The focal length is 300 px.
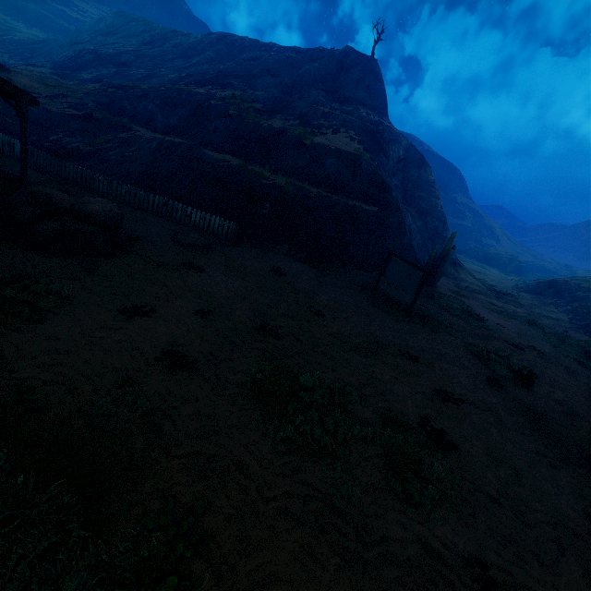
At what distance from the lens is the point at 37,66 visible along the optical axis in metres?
35.4

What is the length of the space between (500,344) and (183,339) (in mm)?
14333

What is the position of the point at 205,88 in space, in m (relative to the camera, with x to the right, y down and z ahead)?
(-9.11, -20.97, 29.89)

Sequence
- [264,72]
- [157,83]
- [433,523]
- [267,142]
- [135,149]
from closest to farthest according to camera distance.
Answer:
[433,523] < [135,149] < [267,142] < [157,83] < [264,72]

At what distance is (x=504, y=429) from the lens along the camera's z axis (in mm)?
7297

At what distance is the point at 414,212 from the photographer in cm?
3425

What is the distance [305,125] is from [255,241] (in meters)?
15.5

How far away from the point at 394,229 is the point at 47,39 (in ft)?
264

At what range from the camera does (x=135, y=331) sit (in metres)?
6.20

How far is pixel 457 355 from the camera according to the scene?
1090cm

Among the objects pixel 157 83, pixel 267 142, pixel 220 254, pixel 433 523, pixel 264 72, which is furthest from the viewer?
pixel 264 72

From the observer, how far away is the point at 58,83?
26594mm

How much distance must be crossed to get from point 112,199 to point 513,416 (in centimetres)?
1866

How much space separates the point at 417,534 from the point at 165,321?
6.10m

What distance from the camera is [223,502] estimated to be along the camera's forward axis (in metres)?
3.70

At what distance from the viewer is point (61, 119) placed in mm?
21625

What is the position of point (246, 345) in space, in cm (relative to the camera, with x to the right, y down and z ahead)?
(-118, 120, 706)

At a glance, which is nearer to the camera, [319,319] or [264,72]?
[319,319]

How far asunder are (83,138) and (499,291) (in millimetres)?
40397

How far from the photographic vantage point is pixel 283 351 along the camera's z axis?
24.2 ft

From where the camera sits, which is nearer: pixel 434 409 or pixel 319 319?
pixel 434 409

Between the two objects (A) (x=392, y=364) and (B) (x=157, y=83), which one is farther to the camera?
(B) (x=157, y=83)

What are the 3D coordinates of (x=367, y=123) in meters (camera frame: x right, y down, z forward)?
(7.10, -17.08, 29.31)
